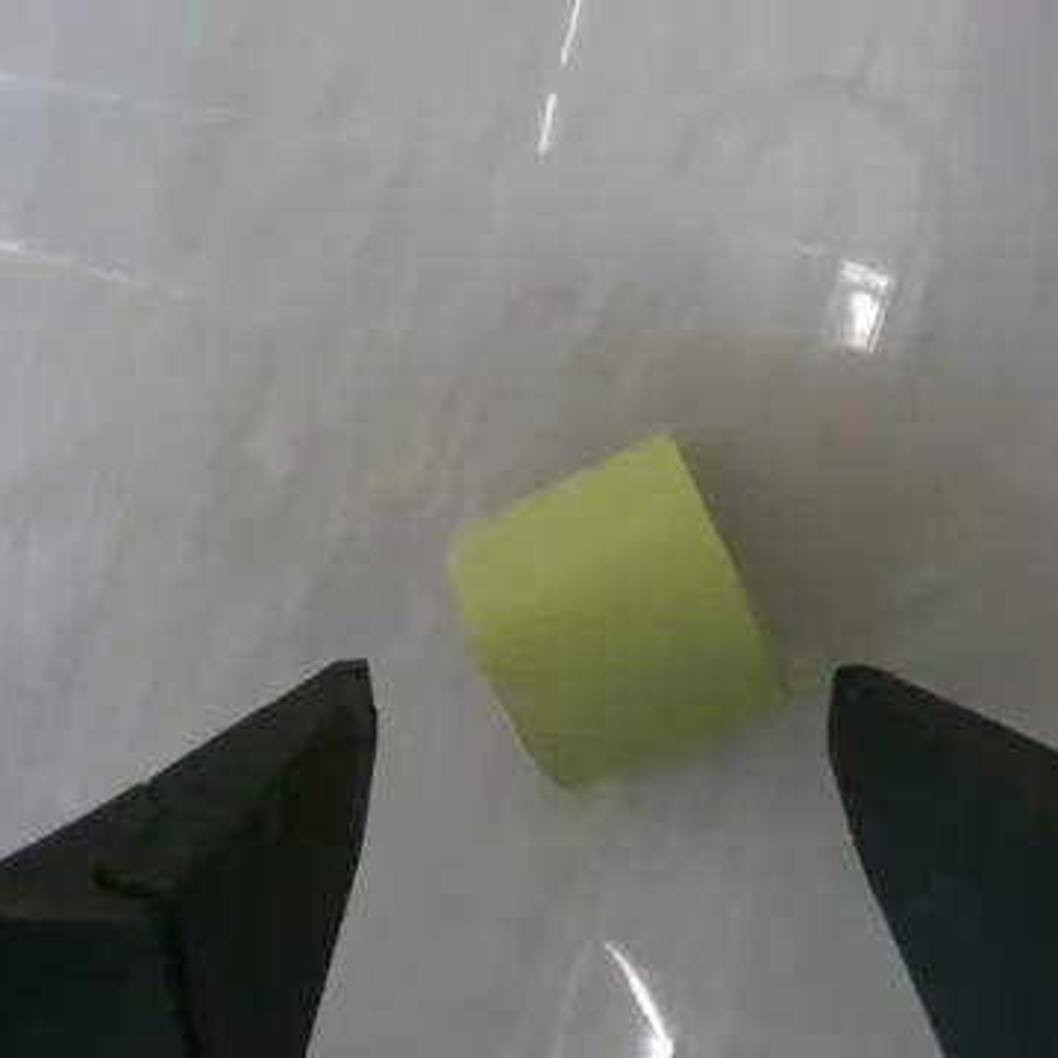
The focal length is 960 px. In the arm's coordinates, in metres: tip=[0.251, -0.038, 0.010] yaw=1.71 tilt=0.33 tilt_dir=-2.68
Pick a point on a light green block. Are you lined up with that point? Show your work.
Light green block: at (618, 612)
Spot straight below the gripper: (608, 697)
Error right in the image ≈ 0.002 m
Error up in the image ≈ 0.011 m
Image right, in the arm's axes = (cos(yaw), sin(yaw)) = (cos(1.71), sin(1.71)) = (-0.139, 0.990)
Image up, in the arm's axes = (-sin(yaw), cos(yaw)) = (-0.990, -0.139)
Move = error right · image right + error up · image up = 0.002 · (-0.139, 0.990) + 0.011 · (-0.990, -0.139) = (-0.011, 0.000) m
New position = tip + move = (0.251, -0.038) + (-0.011, 0.000) = (0.240, -0.038) m
Distance to move = √((-0.011)² + 0.000²) = 0.011 m
Lined up (within 0.02 m)? 0.011 < 0.02, so yes
